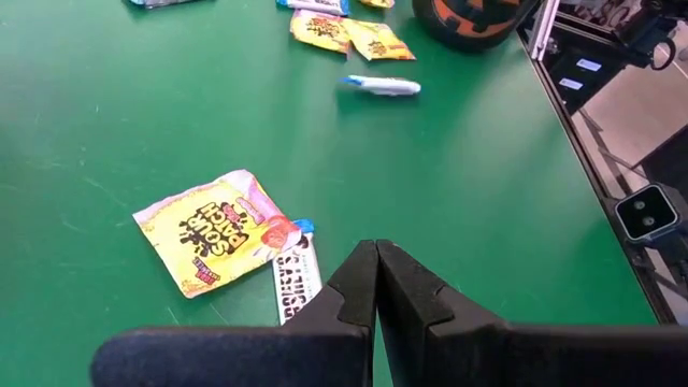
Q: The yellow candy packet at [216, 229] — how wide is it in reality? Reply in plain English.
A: The width of the yellow candy packet at [216, 229] is 8 cm.
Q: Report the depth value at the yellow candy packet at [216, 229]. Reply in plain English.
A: The yellow candy packet at [216, 229] has a depth from the camera of 22 cm.
